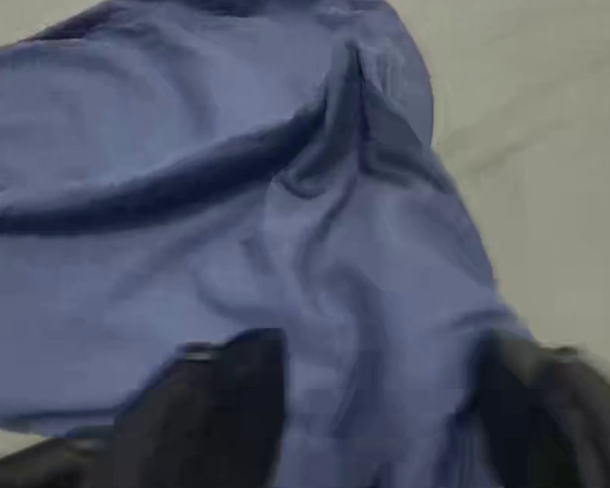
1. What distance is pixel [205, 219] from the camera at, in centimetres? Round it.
approximately 17 cm
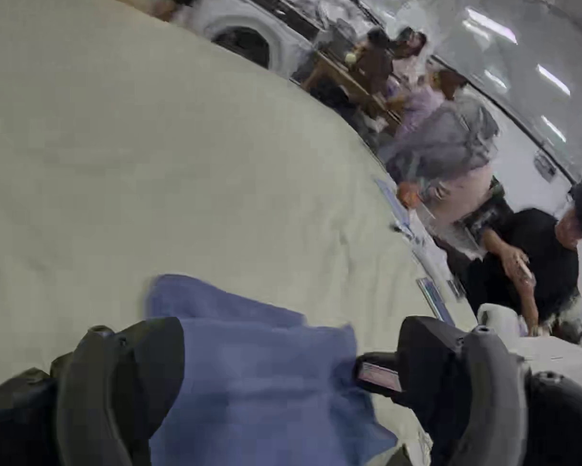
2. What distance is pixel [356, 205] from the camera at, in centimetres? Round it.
approximately 60 cm
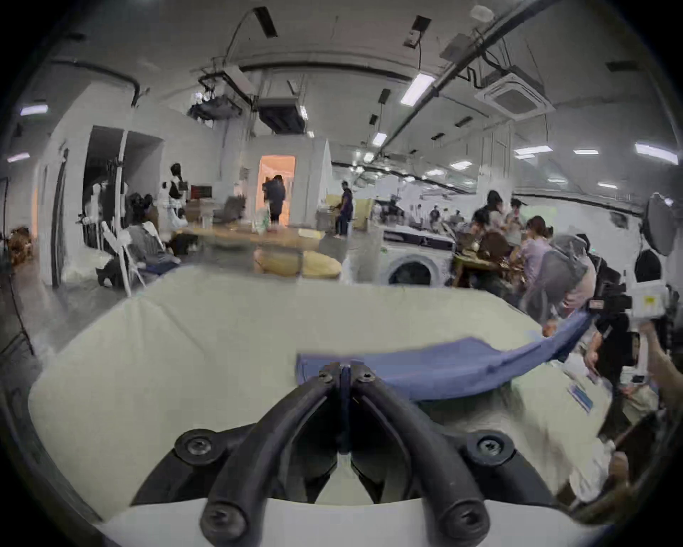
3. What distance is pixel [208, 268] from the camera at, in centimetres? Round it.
approximately 92 cm
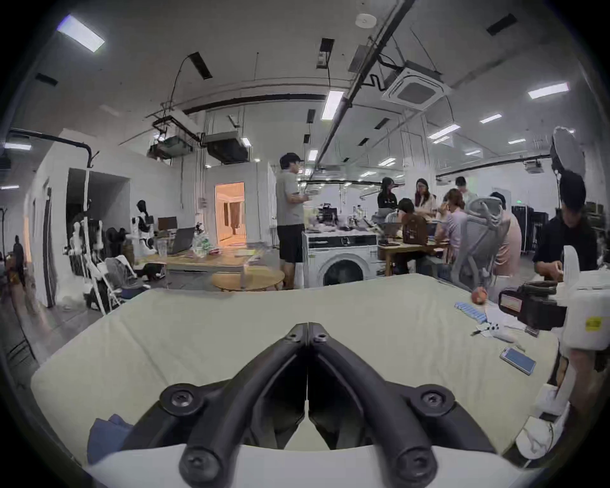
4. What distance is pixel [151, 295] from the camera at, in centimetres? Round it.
approximately 83 cm
